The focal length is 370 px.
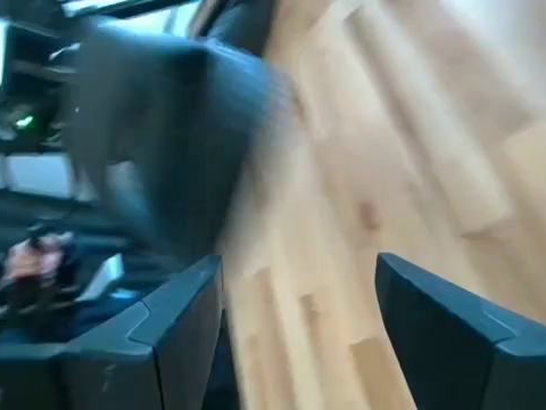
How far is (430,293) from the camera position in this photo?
78mm

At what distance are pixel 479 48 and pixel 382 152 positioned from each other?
0.365ft

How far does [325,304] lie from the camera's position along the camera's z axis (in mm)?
369

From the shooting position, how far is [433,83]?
1.043 feet

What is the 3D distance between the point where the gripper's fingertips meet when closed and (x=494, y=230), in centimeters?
21.3

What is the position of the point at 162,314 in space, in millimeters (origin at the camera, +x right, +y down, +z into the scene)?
(-21, 20, 68)

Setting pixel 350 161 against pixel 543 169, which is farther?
pixel 350 161

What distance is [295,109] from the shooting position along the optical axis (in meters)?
0.463

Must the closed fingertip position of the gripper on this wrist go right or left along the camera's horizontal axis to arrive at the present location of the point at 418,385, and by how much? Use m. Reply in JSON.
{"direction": "right", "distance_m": 0.023}

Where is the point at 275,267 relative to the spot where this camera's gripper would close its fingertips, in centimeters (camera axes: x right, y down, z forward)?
(-0.6, 5.5, 32.9)

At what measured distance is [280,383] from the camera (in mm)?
399

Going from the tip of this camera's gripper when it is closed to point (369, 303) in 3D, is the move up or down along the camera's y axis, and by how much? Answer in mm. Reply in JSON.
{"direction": "down", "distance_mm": 70}

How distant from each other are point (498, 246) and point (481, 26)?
0.575ft

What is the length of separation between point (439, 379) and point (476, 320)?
17mm

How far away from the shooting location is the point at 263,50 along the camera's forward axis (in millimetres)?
538

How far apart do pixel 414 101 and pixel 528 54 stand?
0.088 meters

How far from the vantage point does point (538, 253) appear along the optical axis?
23.9 centimetres

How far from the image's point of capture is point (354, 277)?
34.9 cm

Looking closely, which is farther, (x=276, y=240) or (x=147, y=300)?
(x=276, y=240)

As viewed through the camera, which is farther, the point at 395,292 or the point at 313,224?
the point at 313,224

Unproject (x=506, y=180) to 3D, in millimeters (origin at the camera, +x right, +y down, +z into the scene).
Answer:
(166, -17, 261)

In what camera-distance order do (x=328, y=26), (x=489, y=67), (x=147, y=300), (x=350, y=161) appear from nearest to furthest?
(x=147, y=300) < (x=489, y=67) < (x=350, y=161) < (x=328, y=26)

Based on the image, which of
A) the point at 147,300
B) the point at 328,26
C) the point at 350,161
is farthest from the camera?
the point at 328,26

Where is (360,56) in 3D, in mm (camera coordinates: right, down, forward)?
(92, -158, 391)

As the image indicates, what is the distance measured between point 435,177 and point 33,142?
0.373 m

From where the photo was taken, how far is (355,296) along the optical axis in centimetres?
34.4

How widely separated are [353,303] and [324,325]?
0.042 meters
